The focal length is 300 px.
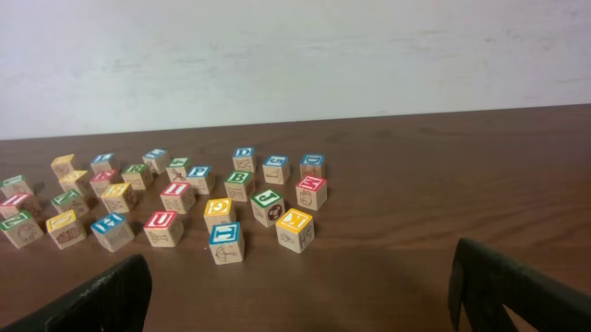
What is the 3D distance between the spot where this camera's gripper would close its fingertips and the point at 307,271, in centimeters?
21.7

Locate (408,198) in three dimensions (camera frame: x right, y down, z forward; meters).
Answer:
(0.147, 0.043, 0.378)

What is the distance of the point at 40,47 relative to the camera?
1.946 feet

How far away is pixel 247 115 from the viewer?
0.630 metres

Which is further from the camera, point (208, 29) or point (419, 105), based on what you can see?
point (419, 105)

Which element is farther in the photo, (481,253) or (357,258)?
(357,258)

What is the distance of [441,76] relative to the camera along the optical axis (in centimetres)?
55.4

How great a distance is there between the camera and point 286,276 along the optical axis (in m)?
0.297

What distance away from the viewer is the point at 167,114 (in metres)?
0.645

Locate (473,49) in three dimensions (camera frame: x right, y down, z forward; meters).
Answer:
(0.320, -0.204, 0.526)

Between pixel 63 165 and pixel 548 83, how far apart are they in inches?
34.33

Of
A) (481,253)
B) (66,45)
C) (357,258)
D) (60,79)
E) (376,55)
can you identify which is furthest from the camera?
(60,79)

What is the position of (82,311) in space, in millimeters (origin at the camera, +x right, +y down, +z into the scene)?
(-46, 32, 64)

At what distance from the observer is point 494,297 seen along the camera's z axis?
7.3cm

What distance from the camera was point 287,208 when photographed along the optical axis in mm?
387

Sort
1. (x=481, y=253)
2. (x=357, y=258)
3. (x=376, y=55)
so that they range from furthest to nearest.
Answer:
(x=376, y=55), (x=357, y=258), (x=481, y=253)

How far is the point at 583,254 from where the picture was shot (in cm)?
28.2

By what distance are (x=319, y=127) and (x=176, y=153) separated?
276 millimetres

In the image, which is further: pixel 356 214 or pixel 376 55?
pixel 376 55

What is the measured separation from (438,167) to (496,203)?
0.094 metres

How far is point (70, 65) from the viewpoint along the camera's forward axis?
0.607m

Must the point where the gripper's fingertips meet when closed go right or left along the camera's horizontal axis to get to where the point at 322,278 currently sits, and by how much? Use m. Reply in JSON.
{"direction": "right", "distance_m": 0.030}

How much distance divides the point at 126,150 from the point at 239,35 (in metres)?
0.315

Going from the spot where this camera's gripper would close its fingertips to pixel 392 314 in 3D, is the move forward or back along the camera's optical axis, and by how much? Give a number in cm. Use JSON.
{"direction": "forward", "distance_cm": 15.7}

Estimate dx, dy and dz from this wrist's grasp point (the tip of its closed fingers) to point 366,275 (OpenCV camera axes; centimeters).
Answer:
(7.1, 7.2, 19.4)

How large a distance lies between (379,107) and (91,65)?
587 millimetres

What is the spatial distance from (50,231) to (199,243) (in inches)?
6.88
